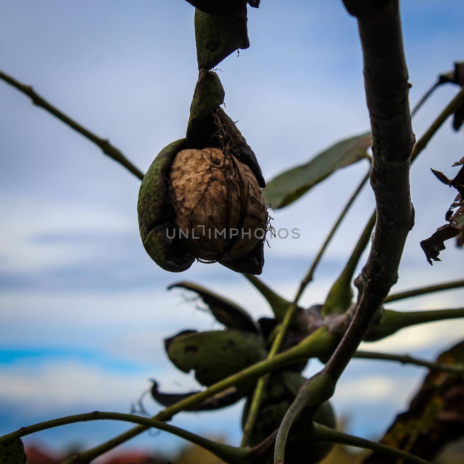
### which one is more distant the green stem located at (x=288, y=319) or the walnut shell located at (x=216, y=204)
The green stem.

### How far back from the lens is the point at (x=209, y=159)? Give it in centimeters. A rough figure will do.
25 centimeters.

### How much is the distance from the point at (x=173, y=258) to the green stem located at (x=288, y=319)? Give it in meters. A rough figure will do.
0.12 meters.

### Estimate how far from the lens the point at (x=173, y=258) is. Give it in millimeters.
245 millimeters.

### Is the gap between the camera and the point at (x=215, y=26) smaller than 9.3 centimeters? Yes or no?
No.

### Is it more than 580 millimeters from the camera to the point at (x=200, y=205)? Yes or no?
No.

